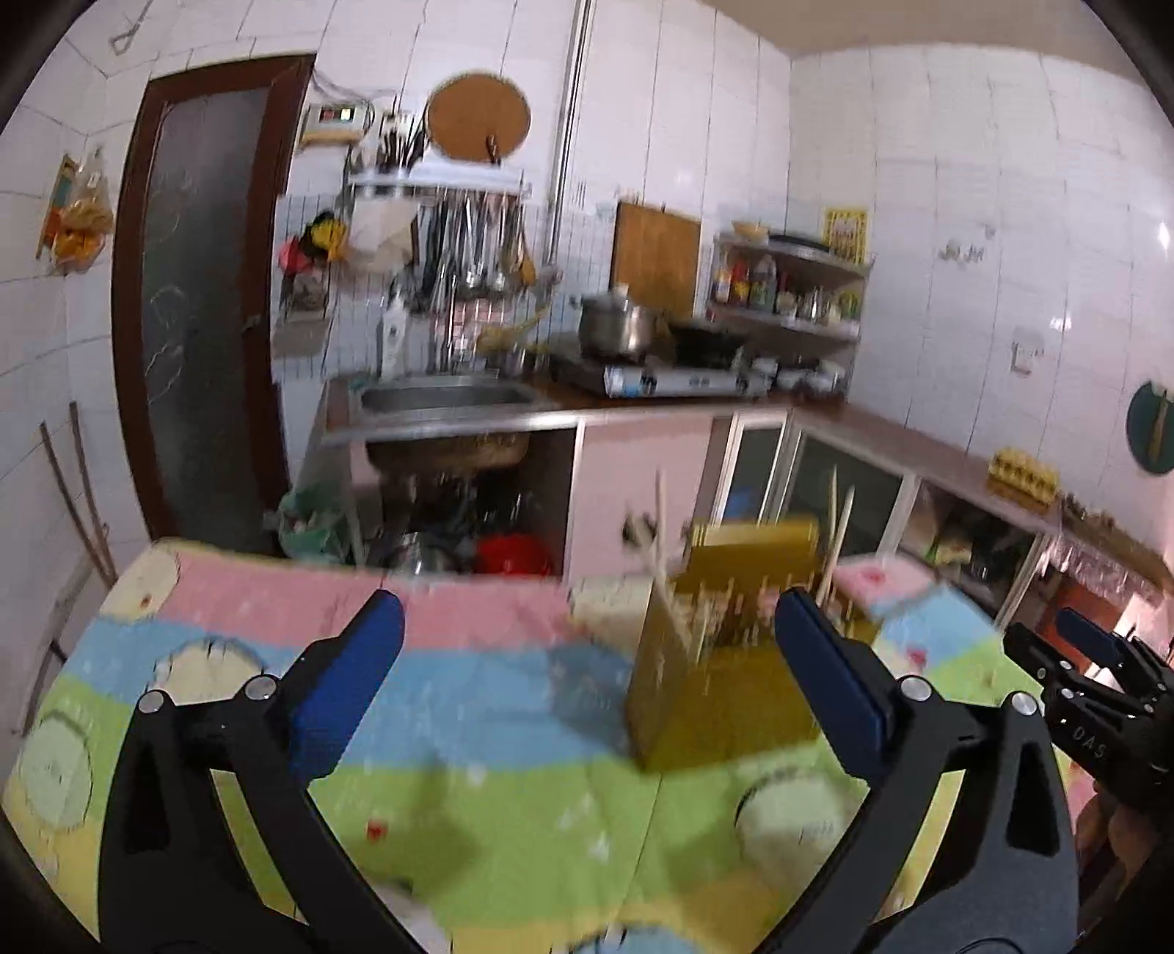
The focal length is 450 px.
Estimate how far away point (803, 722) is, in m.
0.267
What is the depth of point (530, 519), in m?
1.428
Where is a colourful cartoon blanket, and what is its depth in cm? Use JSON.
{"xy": [486, 793], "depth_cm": 23.5}
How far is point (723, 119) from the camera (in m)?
1.578
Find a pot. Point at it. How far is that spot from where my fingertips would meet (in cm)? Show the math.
Where the fingertips would meet: pixel (585, 585), depth ≈ 13.1 cm
Pot: pixel (617, 326), depth ≈ 129.2 cm
Forward = object depth − fingertip depth = 129.2 − 13.1 = 116.1 cm
Right of the fingertips ≈ 9.0 cm
Down from the fingertips ≈ -45.1 cm
Distance = √(forward² + right² + down²) = √(116.1² + 9.0² + (-45.1)²) = 124.9 cm
